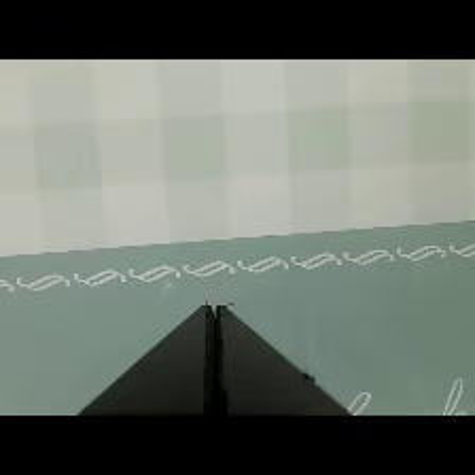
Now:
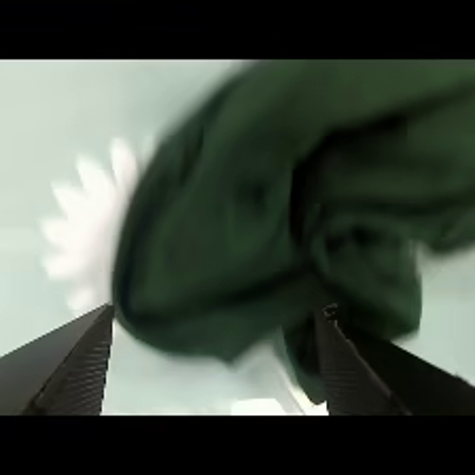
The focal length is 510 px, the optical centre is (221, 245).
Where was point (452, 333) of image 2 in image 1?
out of view
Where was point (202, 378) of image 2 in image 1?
out of view
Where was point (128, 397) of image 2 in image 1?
out of view
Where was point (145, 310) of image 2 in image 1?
out of view
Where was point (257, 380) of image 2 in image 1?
out of view
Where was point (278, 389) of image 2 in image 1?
out of view
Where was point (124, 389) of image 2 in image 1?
out of view
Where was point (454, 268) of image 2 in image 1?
out of view
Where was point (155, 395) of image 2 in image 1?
out of view
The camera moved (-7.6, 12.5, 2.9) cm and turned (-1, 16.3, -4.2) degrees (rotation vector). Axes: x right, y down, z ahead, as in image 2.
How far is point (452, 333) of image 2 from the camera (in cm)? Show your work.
In image 1: out of view, so can't triangulate
Estimated depth ≈ 37.1 cm
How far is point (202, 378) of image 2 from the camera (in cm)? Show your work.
In image 1: out of view, so can't triangulate
Estimated depth ≈ 31.2 cm
